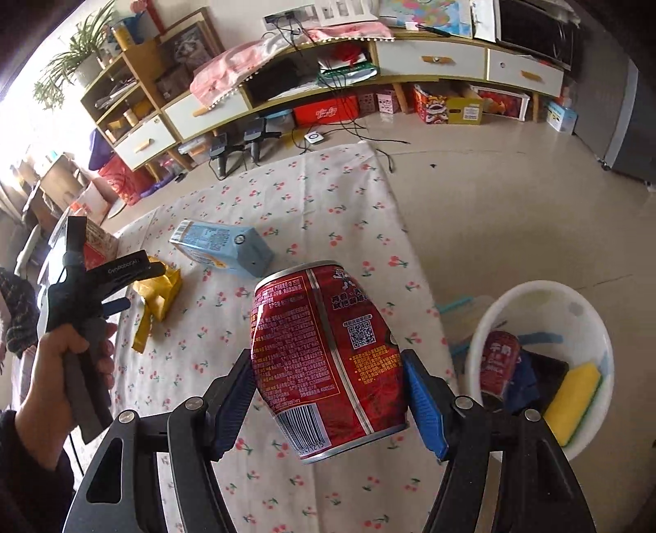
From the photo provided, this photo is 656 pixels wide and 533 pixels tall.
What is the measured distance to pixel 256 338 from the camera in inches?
4.03

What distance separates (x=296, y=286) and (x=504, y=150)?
1049 millimetres

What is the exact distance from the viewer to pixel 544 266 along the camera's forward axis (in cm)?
48.3

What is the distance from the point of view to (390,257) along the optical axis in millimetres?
234

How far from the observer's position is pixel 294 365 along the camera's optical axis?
0.095m

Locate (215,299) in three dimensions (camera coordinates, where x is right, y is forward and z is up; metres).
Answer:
(-0.124, 0.255, -0.012)

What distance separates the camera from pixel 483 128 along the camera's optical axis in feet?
2.539

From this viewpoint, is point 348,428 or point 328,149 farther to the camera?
point 328,149

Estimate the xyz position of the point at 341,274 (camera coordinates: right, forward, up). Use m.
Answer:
(0.005, 0.113, 0.006)

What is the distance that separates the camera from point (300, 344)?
98 millimetres

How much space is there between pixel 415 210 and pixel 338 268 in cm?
60.9

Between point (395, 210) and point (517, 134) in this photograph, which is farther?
point (517, 134)

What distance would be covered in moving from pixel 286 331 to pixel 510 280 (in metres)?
0.601

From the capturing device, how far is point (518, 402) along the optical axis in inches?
8.24

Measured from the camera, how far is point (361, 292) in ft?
0.369

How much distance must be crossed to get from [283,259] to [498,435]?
0.234m

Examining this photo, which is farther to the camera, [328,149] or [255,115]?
[255,115]
